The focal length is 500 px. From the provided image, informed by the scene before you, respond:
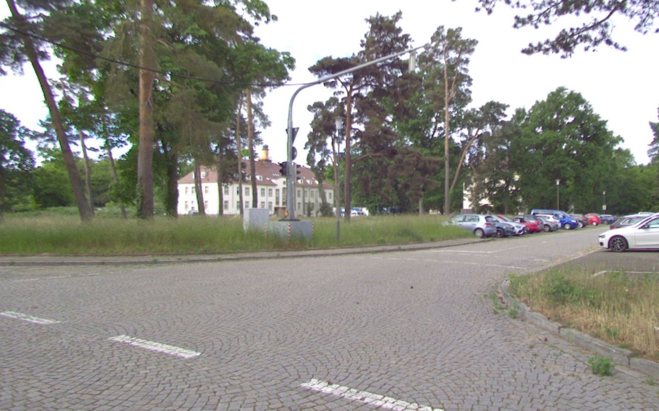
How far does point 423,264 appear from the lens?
14.8 m

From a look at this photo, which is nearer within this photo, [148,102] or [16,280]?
[16,280]

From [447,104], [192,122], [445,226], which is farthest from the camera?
[447,104]

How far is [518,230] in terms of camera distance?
33313mm

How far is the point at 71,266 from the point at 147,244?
282 centimetres

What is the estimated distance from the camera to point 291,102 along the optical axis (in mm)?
20691

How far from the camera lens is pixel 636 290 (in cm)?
731

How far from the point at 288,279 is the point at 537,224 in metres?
32.7

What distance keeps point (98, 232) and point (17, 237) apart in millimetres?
2853

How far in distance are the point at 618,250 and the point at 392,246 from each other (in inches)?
364

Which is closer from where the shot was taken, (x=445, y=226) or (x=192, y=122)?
(x=192, y=122)

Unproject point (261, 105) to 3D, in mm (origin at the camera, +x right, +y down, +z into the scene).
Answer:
(-7940, -11580, 59993)

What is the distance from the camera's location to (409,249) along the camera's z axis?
70.0 ft

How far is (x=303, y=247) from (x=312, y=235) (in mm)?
894

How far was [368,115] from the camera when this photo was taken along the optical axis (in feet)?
112

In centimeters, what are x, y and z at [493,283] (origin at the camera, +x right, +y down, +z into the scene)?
(368, 172, 1090)

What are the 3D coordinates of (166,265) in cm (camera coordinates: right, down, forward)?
(-520, 188, 1668)

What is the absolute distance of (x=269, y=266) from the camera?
15071 mm

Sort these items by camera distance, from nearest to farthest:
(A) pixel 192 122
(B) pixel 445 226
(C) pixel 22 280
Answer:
1. (C) pixel 22 280
2. (A) pixel 192 122
3. (B) pixel 445 226

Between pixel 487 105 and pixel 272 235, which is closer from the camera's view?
pixel 272 235

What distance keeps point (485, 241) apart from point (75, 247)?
1966 centimetres

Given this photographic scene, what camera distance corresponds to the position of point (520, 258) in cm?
1715

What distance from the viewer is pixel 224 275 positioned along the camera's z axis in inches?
513
